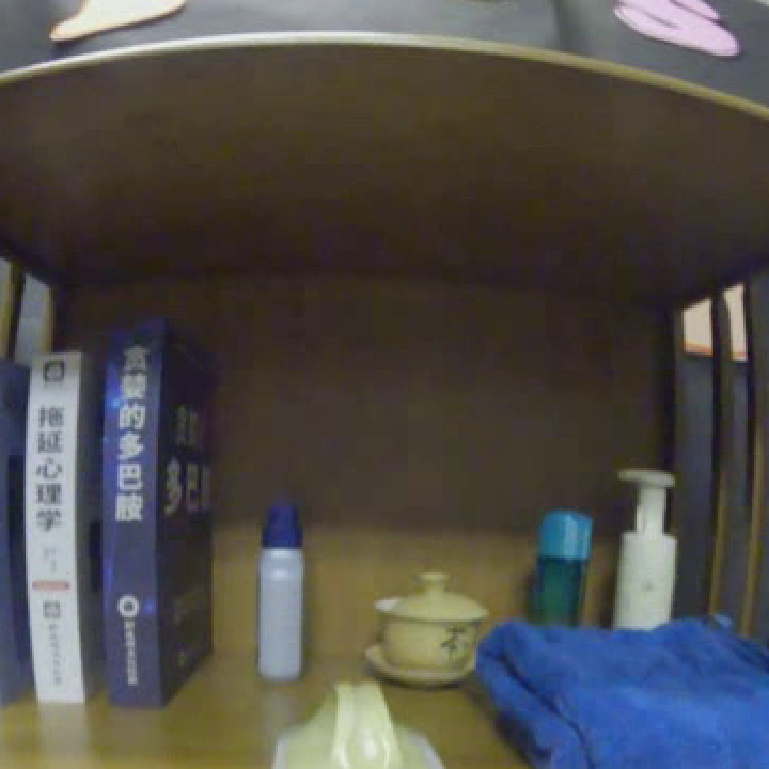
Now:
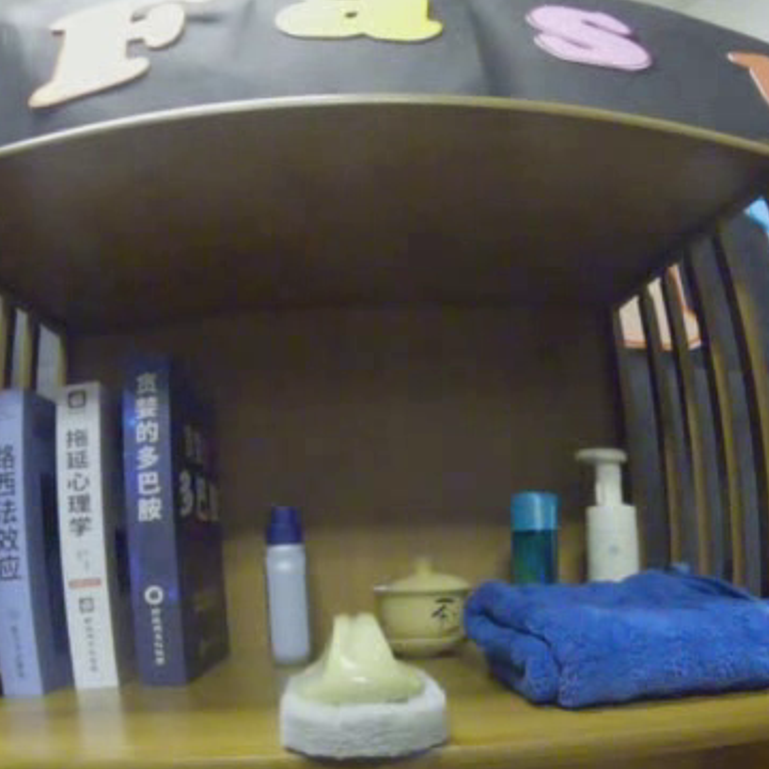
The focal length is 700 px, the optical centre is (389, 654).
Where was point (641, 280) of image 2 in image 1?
[719, 284]
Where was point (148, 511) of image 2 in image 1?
[127, 509]
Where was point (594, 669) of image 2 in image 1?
out of view
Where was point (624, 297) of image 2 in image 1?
[694, 299]
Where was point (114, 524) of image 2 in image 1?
[88, 520]
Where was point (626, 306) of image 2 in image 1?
[695, 308]
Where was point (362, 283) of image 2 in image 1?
[402, 250]
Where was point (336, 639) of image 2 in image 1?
[337, 721]
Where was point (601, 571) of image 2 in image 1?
[631, 610]
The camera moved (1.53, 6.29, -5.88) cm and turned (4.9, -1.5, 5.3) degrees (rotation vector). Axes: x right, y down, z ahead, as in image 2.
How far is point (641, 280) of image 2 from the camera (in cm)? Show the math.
Match in image 1: (719, 284)
Lens distortion: too large to triangulate
Depth by eye ≈ 51.2 cm
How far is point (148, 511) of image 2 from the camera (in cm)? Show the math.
Match in image 1: (127, 509)
Lens distortion: too large to triangulate
Depth by eye ≈ 45.3 cm
